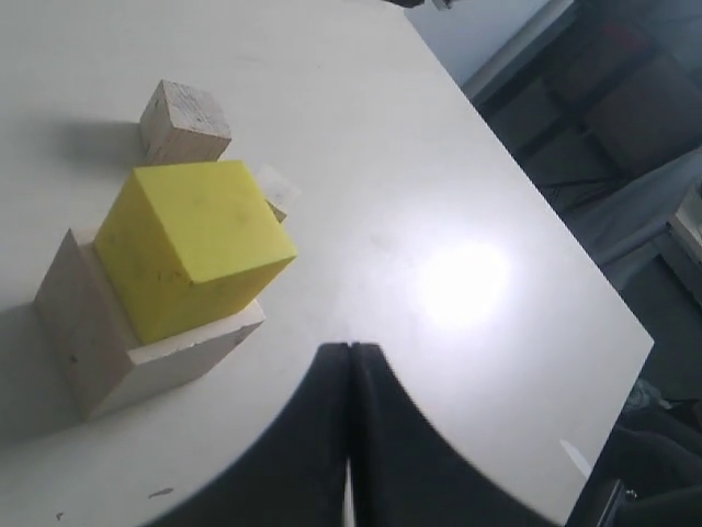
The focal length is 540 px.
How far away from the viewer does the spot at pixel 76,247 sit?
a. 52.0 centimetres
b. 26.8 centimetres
b
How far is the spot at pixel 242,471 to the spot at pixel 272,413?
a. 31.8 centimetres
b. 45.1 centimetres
a
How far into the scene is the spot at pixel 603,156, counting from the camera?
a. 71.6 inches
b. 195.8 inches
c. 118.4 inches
c
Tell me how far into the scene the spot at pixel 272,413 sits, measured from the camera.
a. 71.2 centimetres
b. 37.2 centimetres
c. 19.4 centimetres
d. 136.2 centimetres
b
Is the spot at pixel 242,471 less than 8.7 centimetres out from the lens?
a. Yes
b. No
a
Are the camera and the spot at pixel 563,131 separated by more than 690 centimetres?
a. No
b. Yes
a
